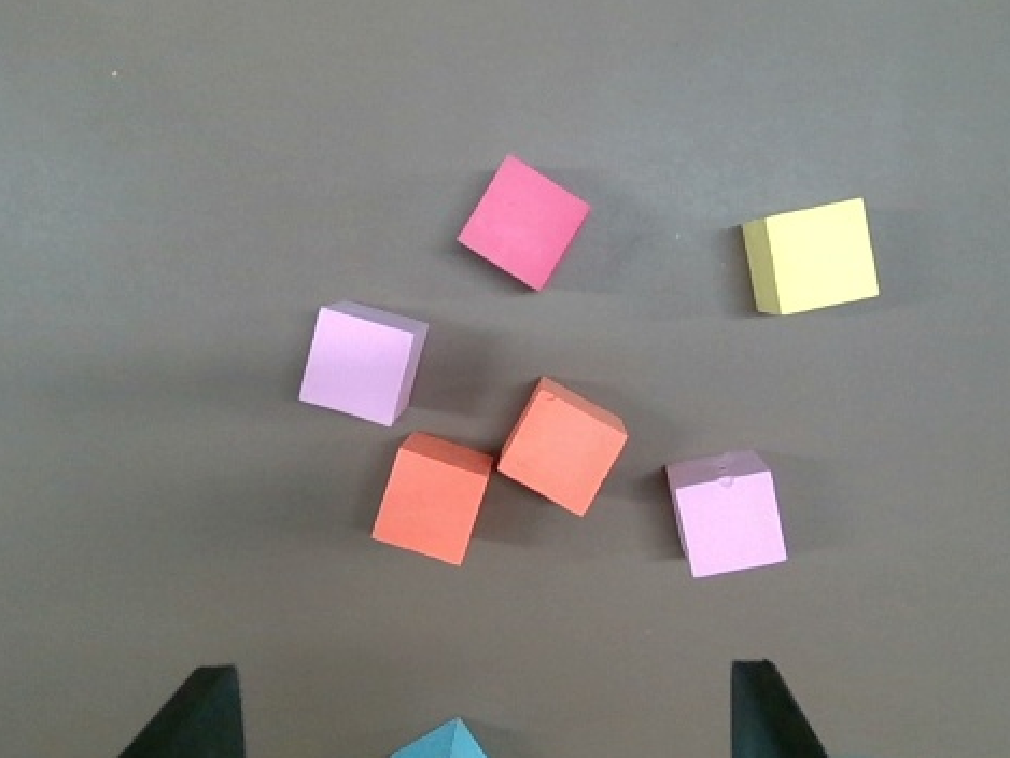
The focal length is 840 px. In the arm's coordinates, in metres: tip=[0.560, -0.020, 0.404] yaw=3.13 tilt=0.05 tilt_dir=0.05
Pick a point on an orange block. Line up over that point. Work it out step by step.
Orange block: at (565, 442)
Spot straight below the gripper: (550, 399)
Gap right in the image ≈ 0.009 m
Gap up in the image ≈ -0.027 m
Image right, in the arm's axes = (cos(yaw), sin(yaw)) = (cos(3.13), sin(3.13)) = (-1.000, 0.012)
Image up, in the arm's axes = (-sin(yaw), cos(yaw)) = (-0.012, -1.000)
Move = gap right · image right + gap up · image up = 0.009 · (-1.000, 0.012) + (-0.027) · (-0.012, -1.000) = (-0.009, 0.027) m
Goal = tip + move = (0.560, -0.020) + (-0.009, 0.027) = (0.551, 0.007) m
Distance to move = √((-0.009)² + 0.027²) = 0.028 m
Already lined up (within 0.02 m)? 0.028 ≥ 0.02, so no
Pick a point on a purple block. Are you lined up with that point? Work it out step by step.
Purple block: at (722, 494)
Spot straight below the gripper: (550, 399)
Gap right in the image ≈ 0.106 m
Gap up in the image ≈ -0.060 m
Image right, in the arm's axes = (cos(yaw), sin(yaw)) = (cos(3.13), sin(3.13)) = (-1.000, 0.012)
Image up, in the arm's axes = (-sin(yaw), cos(yaw)) = (-0.012, -1.000)
Move = gap right · image right + gap up · image up = 0.106 · (-1.000, 0.012) + (-0.060) · (-0.012, -1.000) = (-0.105, 0.061) m
Goal = tip + move = (0.560, -0.020) + (-0.105, 0.061) = (0.455, 0.041) m
Distance to move = √((-0.105)² + 0.061²) = 0.121 m
Lined up (within 0.02 m)? 0.121 ≥ 0.02, so no
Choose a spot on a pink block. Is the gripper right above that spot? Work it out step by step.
Pink block: at (526, 220)
Spot straight below the gripper: (550, 399)
Gap right in the image ≈ -0.012 m
Gap up in the image ≈ 0.108 m
Image right, in the arm's axes = (cos(yaw), sin(yaw)) = (cos(3.13), sin(3.13)) = (-1.000, 0.012)
Image up, in the arm's axes = (-sin(yaw), cos(yaw)) = (-0.012, -1.000)
Move = gap right · image right + gap up · image up = -0.012 · (-1.000, 0.012) + 0.108 · (-0.012, -1.000) = (0.011, -0.108) m
Goal = tip + move = (0.560, -0.020) + (0.011, -0.108) = (0.571, -0.128) m
Distance to move = √(0.011² + (-0.108)²) = 0.109 m
Lined up (within 0.02 m)? 0.109 ≥ 0.02, so no
